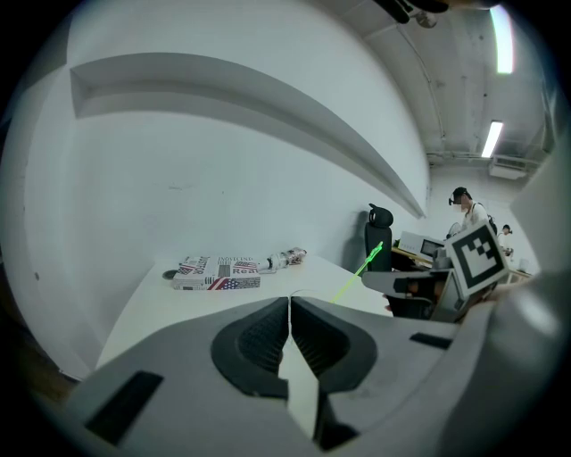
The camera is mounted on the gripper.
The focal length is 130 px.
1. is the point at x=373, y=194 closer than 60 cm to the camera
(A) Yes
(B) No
(B) No
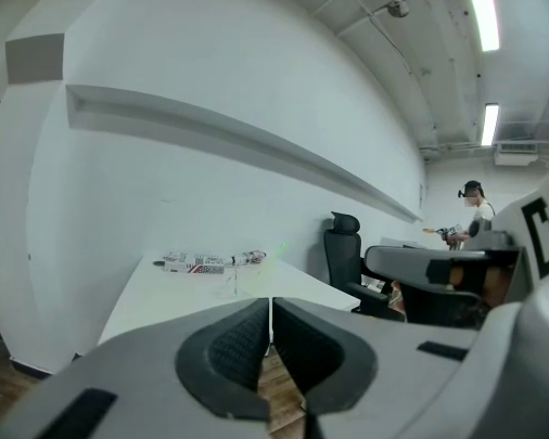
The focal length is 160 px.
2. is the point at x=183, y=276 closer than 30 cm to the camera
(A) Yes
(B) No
(B) No
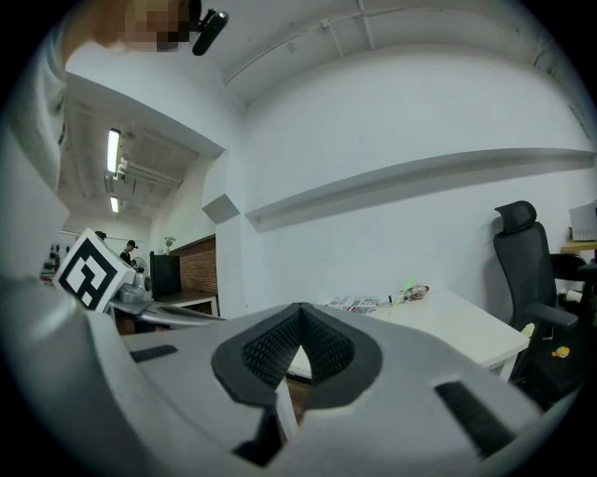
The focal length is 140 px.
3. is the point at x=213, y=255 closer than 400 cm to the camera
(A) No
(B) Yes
(B) Yes
